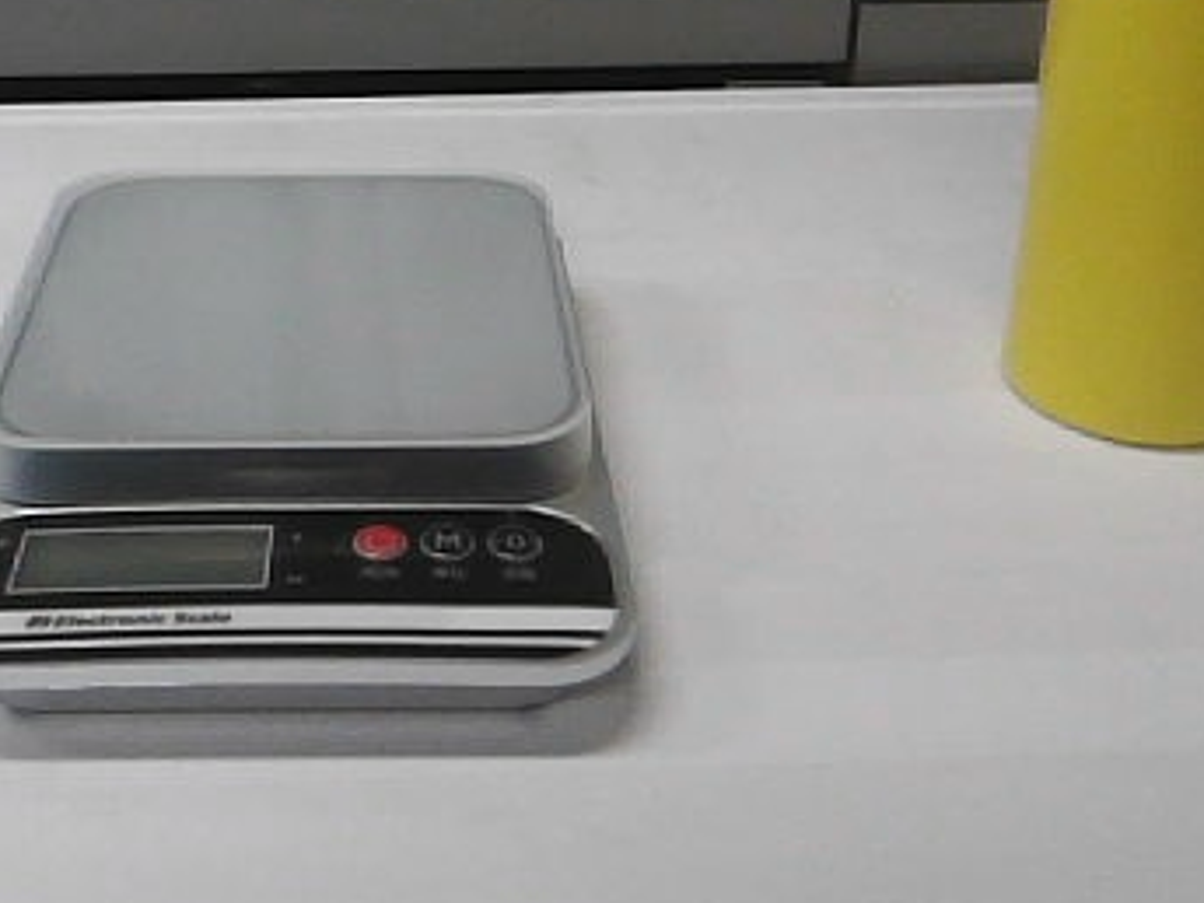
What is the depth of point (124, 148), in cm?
62.2
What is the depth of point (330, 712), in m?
0.348
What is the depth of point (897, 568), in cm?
39.0
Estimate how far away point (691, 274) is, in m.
0.523
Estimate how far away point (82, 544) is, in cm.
37.3
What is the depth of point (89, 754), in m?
0.339
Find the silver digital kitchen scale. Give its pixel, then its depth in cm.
(243, 442), 37.8 cm
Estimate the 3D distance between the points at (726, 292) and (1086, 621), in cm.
16.2
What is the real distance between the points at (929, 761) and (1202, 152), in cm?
16.3
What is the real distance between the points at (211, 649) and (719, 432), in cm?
16.2
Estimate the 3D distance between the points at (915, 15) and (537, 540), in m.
0.379
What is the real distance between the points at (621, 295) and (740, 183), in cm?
9.6
